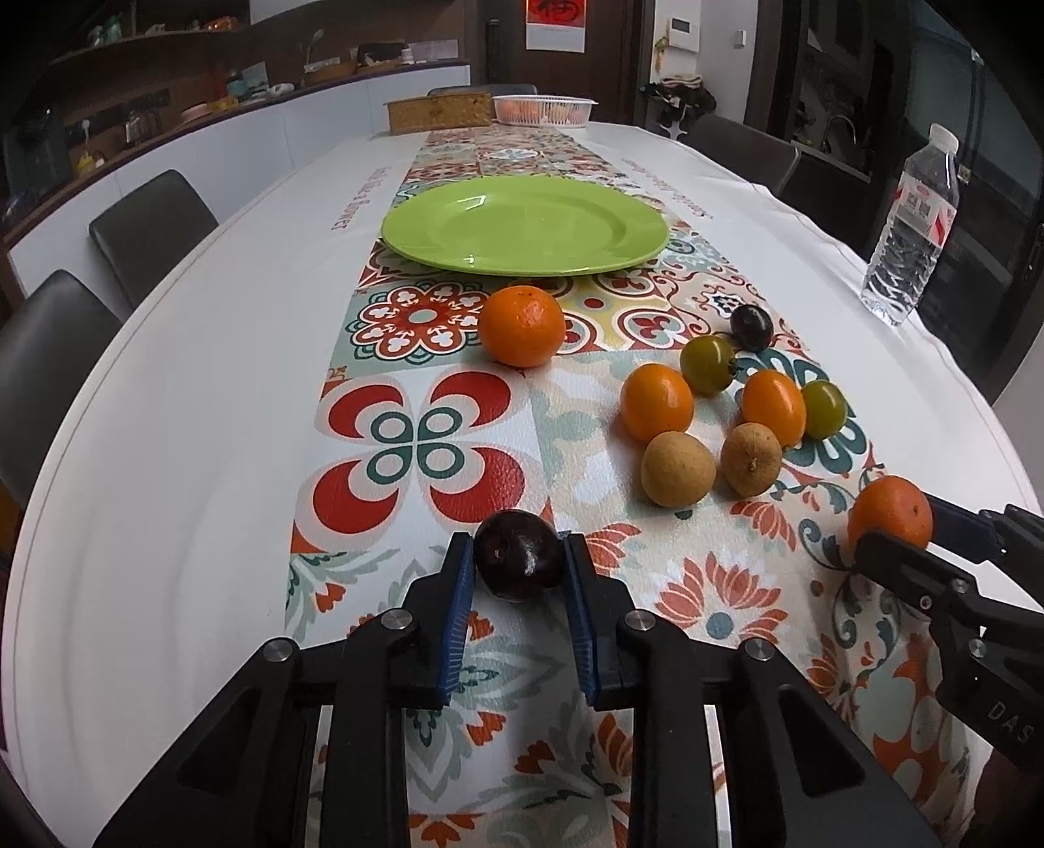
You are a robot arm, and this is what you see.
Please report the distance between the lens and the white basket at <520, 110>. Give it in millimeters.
723 mm
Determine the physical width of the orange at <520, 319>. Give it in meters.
0.039 m
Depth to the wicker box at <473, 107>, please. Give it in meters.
0.712 m
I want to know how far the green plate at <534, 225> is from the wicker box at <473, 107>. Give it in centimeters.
77.2 cm
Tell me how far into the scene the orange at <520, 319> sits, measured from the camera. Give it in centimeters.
16.5 cm
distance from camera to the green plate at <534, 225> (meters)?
0.289 m
